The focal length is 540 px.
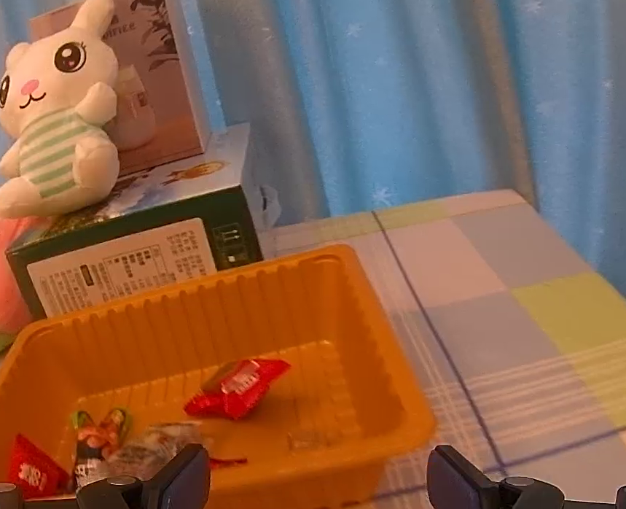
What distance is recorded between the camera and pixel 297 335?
41.2 cm

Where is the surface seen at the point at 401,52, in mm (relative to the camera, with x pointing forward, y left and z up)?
(677, -114, 268)

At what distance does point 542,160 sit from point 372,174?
0.235 m

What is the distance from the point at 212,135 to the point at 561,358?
0.437 metres

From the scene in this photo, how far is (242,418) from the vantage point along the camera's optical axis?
13.81 inches

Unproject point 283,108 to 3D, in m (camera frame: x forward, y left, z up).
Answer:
(0.628, 0.035, 0.173)

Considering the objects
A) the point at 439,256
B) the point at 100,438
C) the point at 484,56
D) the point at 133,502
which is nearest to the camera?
the point at 133,502

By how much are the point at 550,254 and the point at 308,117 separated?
33.7cm

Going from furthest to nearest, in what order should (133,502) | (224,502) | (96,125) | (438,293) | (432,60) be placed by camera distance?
1. (432,60)
2. (438,293)
3. (96,125)
4. (224,502)
5. (133,502)

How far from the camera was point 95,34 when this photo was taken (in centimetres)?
42.5

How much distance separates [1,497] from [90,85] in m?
0.394

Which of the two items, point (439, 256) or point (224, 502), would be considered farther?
point (439, 256)

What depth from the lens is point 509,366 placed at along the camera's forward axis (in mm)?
349

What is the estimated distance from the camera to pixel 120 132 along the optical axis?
499mm

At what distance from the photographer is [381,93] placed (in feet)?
2.330

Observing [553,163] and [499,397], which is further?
[553,163]

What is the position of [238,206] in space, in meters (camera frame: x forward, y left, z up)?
(0.398, 0.054, 0.036)

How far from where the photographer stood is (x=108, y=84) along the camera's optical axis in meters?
0.412

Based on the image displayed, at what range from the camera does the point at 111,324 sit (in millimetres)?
400

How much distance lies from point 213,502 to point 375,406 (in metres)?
0.104

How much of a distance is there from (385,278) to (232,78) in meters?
0.306

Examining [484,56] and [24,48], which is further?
[484,56]

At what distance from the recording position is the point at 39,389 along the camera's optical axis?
0.371 meters
